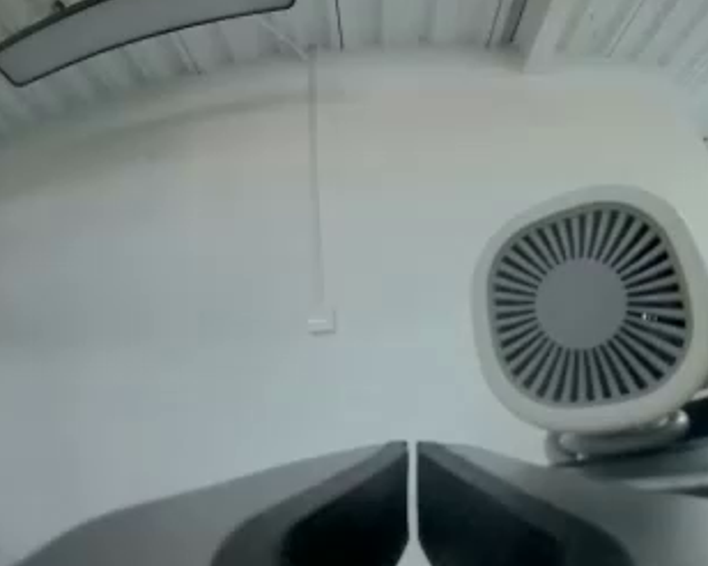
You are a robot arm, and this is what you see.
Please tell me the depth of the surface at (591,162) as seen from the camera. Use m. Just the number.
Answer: 1.234
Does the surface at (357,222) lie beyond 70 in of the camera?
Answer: no
